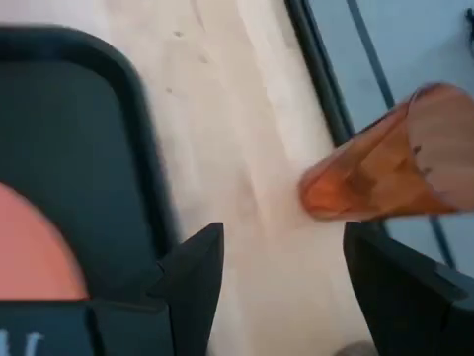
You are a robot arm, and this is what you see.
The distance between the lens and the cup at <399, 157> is 0.21 metres.
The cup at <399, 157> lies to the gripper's right.
